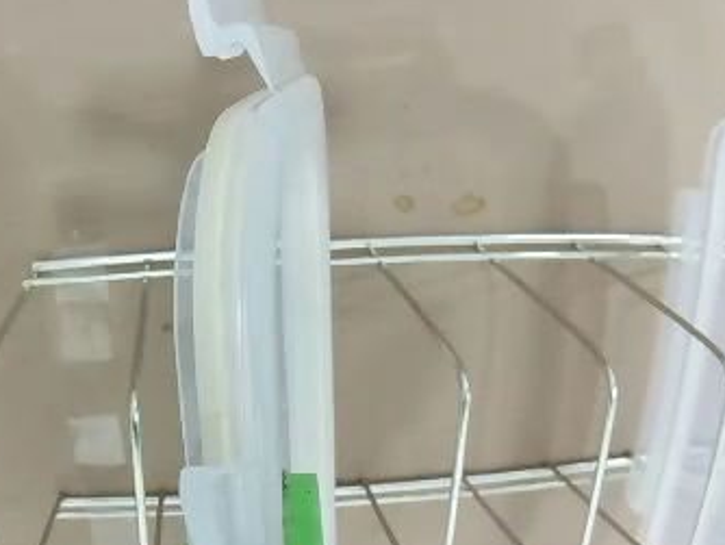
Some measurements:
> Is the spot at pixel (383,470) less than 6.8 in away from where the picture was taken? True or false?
false
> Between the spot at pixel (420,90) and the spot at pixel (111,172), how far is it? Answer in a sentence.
The distance separating the spot at pixel (111,172) and the spot at pixel (420,90) is roughly 4.0 in.
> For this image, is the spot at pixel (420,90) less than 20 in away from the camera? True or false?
true
